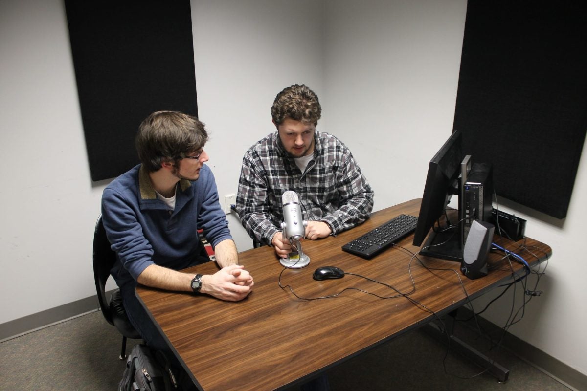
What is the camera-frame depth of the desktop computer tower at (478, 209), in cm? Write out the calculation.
Edges: (466, 168), (462, 244)
True size parallel to the image plane ≈ 30.2 cm
Size in pixels = sqrt((466 - 462)^2 + (244 - 168)^2) = 76 px
Focal length ≈ 410 px
Depth = focal length * true size / size in pixels = 410 * 30.2 / 76 = 162.9 cm
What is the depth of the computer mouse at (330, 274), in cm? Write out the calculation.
Edges: (312, 275), (344, 272)
True size parallel to the image plane ≈ 11.9 cm
Size in pixels = sqrt((344 - 312)^2 + (275 - 272)^2) = 32 px
Depth = focal length * true size / size in pixels = 410 * 11.9 / 32 = 152.5 cm
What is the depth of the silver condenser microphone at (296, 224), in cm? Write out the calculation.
Edges: (294, 191), (294, 268)
True size parallel to the image plane ≈ 28.6 cm
Size in pixels = 268 - 191 = 77 px
Depth = focal length * true size / size in pixels = 410 * 28.6 / 77 = 152.3 cm
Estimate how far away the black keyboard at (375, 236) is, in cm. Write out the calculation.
Edges: (350, 253), (417, 217)
True size parallel to the image plane ≈ 33.3 cm
Size in pixels = sqrt((417 - 350)^2 + (253 - 217)^2) = 76 px
Depth = focal length * true size / size in pixels = 410 * 33.3 / 76 = 179.6 cm
